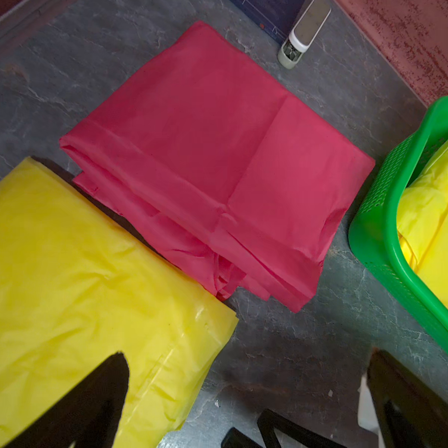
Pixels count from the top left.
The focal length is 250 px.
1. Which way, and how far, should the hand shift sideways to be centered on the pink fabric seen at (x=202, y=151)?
43 mm to the left
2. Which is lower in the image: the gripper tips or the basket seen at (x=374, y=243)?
The gripper tips
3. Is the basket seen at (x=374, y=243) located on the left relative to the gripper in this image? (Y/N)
N
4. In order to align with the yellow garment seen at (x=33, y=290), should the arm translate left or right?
Left
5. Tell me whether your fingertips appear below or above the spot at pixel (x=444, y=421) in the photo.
Above
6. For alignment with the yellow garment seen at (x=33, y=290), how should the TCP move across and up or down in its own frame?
169 mm to the left and 46 mm down
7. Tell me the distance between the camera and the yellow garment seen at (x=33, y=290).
~197 mm
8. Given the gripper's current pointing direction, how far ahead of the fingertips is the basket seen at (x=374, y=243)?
~189 mm
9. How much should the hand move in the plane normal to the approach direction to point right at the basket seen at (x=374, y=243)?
147 mm to the right and 66 mm down
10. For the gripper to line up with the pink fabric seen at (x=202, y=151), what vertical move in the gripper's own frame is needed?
36 mm up
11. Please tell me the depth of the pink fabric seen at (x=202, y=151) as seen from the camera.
~235 mm
